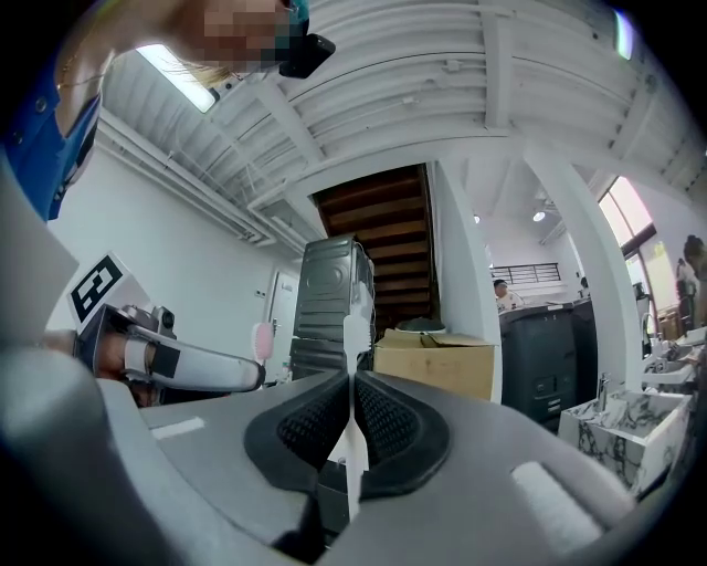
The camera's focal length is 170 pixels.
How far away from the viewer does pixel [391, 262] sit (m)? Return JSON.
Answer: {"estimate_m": 2.34}
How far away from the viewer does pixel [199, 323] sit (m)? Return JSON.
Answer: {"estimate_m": 1.71}
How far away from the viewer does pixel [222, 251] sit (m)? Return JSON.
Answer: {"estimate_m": 2.07}
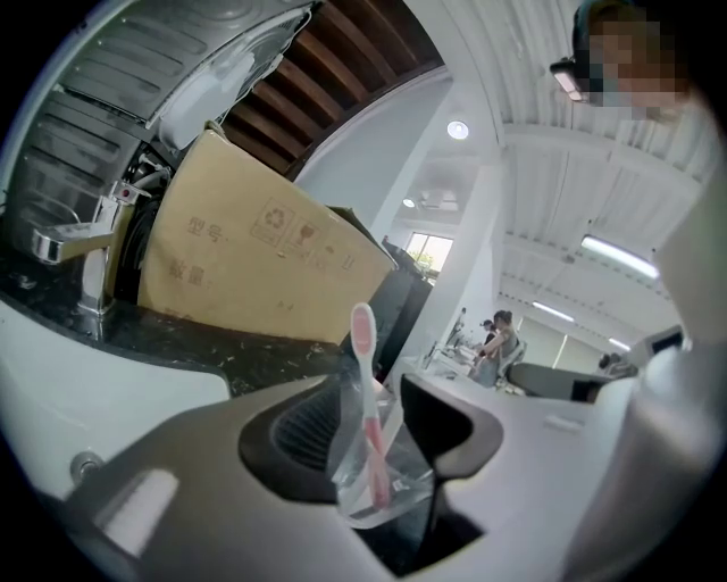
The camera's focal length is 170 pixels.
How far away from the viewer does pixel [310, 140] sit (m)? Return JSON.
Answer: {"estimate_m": 1.33}
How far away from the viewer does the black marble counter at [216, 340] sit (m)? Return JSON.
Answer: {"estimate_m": 0.23}
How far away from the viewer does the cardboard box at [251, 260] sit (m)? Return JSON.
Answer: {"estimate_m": 0.26}
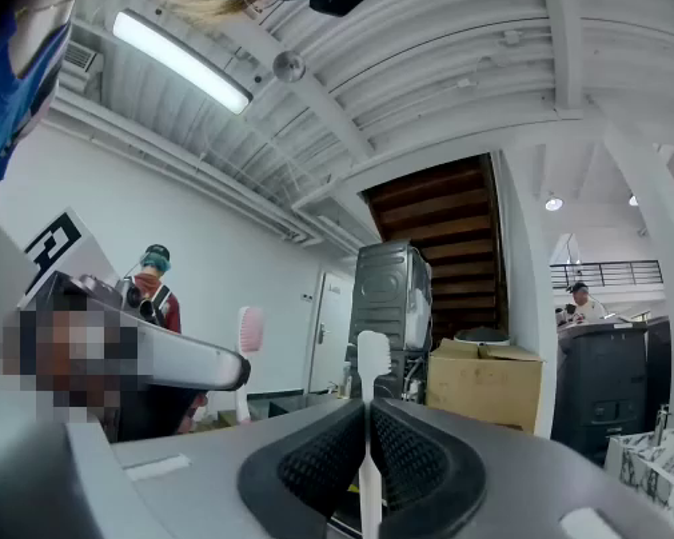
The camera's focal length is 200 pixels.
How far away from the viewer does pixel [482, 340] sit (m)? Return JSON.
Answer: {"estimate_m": 1.38}
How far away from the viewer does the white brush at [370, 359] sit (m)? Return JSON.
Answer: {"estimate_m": 0.11}
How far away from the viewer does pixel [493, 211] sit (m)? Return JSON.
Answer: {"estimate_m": 1.64}
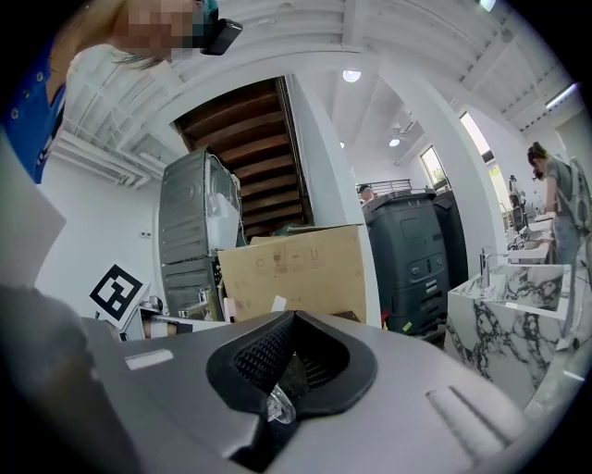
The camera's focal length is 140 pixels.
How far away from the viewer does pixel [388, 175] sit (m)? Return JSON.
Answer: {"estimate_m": 2.39}
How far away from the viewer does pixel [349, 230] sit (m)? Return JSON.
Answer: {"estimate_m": 0.45}
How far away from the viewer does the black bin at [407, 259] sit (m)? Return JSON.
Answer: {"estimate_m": 0.71}
